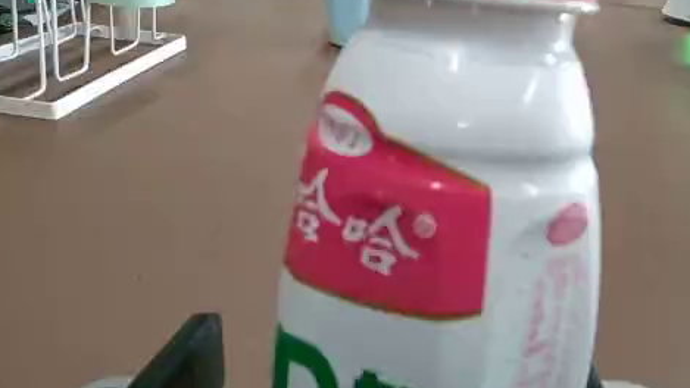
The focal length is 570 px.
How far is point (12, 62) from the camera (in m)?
0.546
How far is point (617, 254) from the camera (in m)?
0.359
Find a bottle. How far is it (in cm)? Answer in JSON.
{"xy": [442, 278], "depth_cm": 8.3}
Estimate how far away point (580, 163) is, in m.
0.091
